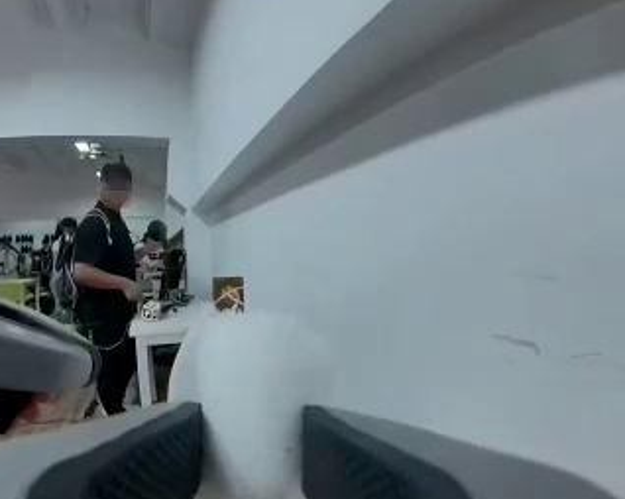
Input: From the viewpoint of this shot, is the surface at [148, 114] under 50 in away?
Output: No.
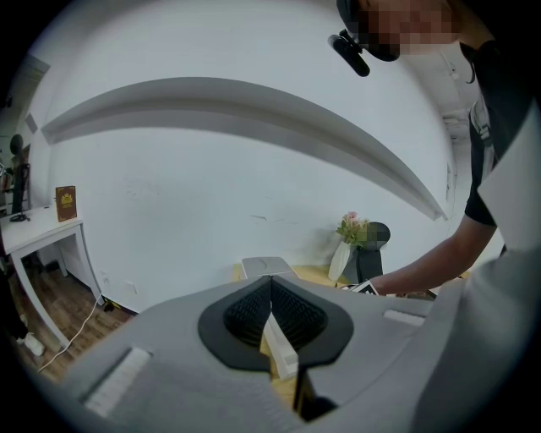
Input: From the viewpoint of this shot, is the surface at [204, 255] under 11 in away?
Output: No.
